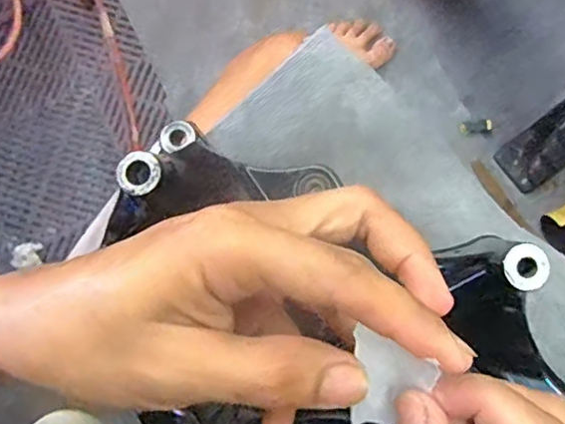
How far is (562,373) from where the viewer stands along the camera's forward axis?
0.358m

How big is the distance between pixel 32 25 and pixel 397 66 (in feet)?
1.895

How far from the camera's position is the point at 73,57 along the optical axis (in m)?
0.985

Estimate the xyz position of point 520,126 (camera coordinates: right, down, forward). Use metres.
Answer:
(0.357, -0.128, 0.841)

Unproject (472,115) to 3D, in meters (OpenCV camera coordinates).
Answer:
(0.287, -0.146, 0.854)

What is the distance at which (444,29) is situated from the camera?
87.9 centimetres

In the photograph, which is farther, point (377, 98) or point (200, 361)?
point (377, 98)

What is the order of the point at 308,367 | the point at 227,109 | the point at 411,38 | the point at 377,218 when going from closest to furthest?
the point at 308,367 → the point at 377,218 → the point at 227,109 → the point at 411,38

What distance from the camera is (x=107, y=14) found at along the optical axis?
0.979 m

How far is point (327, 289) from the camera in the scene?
17.7 centimetres

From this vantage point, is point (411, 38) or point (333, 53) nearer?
point (333, 53)

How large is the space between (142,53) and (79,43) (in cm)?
10.8

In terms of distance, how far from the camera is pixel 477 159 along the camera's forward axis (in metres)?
0.825

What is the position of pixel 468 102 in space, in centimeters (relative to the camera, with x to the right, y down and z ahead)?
(28.4, -16.7, 86.3)

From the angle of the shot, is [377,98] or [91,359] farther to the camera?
[377,98]

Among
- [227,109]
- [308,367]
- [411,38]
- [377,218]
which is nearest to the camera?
[308,367]

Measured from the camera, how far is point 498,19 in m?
0.871

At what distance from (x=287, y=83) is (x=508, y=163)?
1.775 feet

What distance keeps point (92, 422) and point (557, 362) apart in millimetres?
304

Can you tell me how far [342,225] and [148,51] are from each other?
81.8 centimetres

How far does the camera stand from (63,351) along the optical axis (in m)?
0.194

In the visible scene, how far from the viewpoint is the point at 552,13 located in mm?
866

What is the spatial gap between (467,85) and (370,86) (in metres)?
0.492
